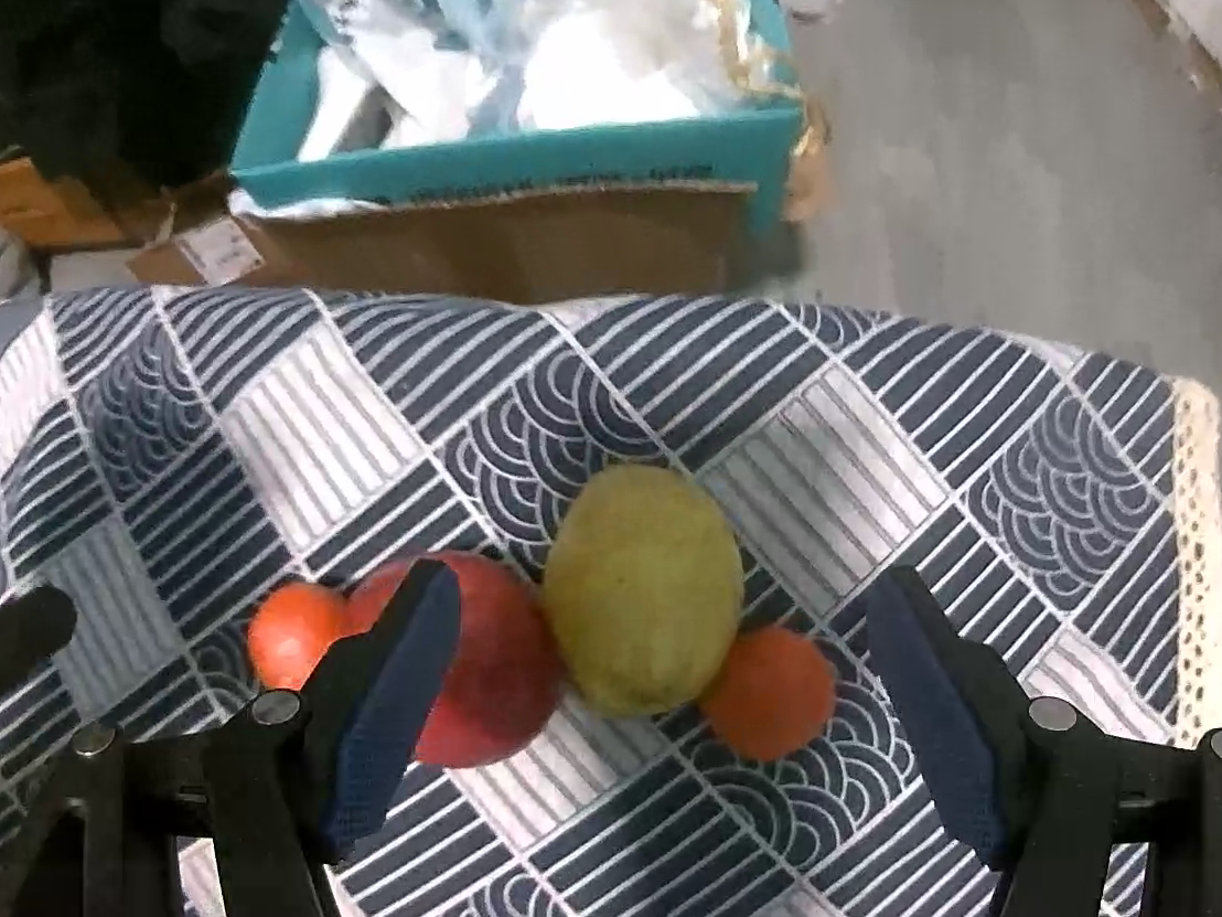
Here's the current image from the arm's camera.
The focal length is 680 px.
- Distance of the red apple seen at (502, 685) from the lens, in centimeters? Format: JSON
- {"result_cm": 18.4}
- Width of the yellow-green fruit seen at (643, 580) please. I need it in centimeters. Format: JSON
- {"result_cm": 6.0}
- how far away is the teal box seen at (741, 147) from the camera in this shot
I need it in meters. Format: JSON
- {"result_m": 0.373}
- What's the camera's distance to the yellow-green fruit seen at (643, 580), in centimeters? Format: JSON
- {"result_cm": 18.5}
